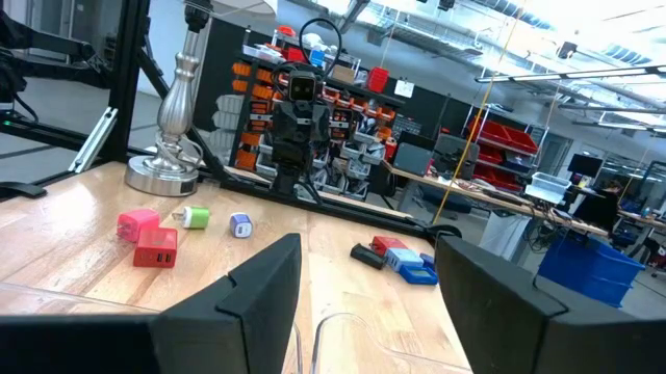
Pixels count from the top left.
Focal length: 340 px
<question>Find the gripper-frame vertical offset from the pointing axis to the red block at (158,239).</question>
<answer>0.141 meters down</answer>
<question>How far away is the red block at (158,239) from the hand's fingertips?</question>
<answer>0.364 meters</answer>
